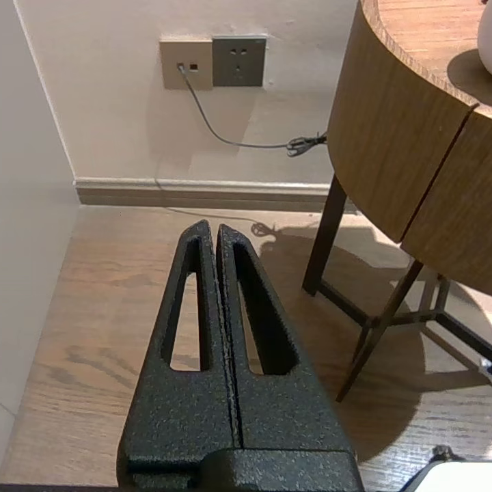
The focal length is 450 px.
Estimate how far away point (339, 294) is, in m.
0.813
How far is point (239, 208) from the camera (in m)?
1.002
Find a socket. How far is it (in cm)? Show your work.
Location: (239, 50)
Endpoints: (212, 61), (264, 61)
Size in the image = 264 - 212 = 52 px
Actual size ≈ 8.2 cm
Depth = focal length · actual size / size in the image = 450 · 8.2 / 52 = 71.0 cm
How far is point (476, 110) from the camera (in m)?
0.294
